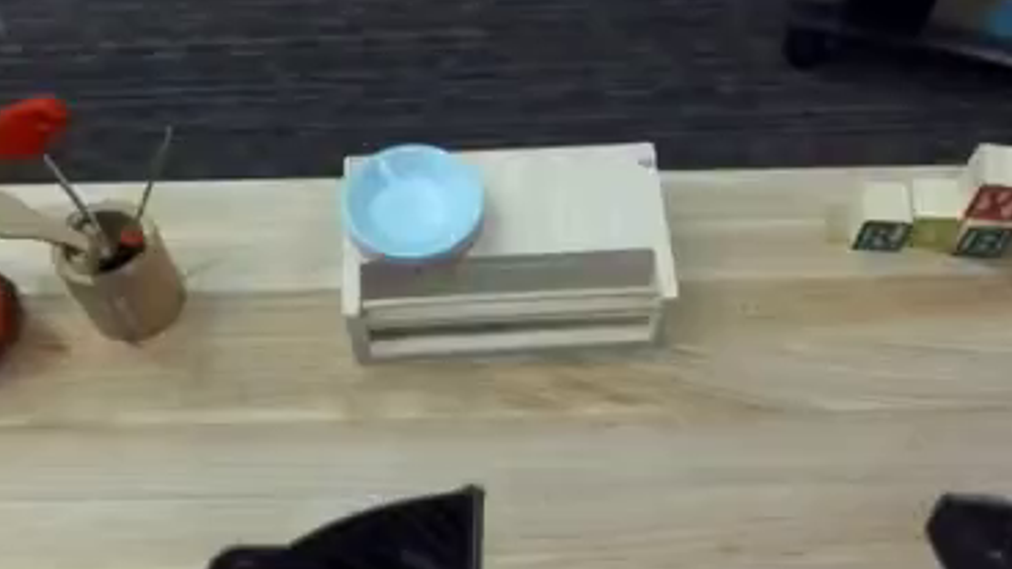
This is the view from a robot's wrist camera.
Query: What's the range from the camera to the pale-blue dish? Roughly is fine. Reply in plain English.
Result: It's roughly 57 cm from the lens.
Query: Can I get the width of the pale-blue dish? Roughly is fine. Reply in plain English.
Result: It's about 8 cm across.
